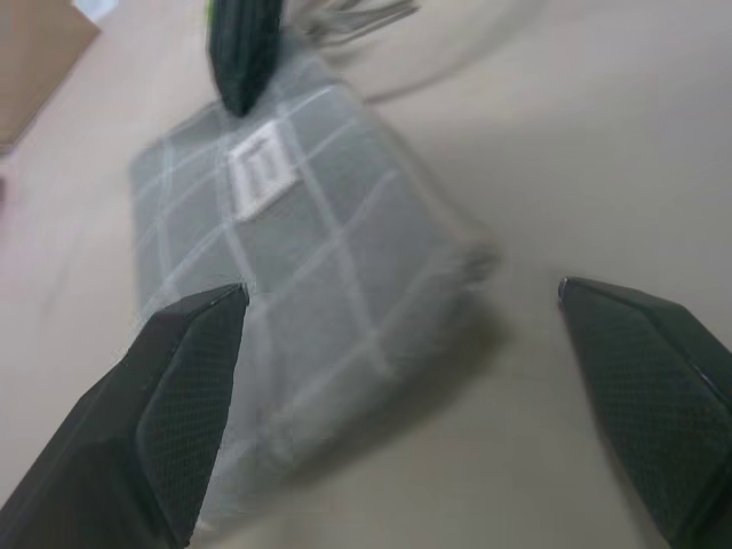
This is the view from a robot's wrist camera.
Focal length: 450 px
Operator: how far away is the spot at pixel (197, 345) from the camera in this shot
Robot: Approximately 7.4 centimeters
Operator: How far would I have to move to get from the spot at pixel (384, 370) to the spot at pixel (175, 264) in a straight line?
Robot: Approximately 11.1 centimeters
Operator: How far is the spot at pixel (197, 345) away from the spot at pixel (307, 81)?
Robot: Approximately 15.5 centimeters
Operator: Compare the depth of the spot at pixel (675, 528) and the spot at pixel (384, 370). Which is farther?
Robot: The spot at pixel (384, 370)
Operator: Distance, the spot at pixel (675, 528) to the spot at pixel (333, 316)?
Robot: Approximately 7.8 centimeters
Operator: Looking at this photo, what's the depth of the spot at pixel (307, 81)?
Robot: Approximately 19.6 centimeters
